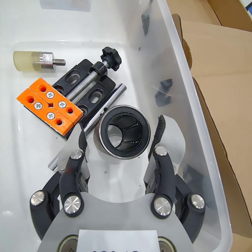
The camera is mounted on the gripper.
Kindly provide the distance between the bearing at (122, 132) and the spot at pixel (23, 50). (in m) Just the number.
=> 0.183
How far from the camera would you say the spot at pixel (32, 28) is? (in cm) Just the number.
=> 17.1
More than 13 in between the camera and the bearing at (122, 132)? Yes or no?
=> no
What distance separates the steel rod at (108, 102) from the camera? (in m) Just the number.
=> 0.172
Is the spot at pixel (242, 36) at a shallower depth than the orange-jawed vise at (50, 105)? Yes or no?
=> no
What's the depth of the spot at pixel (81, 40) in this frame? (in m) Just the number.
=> 0.192
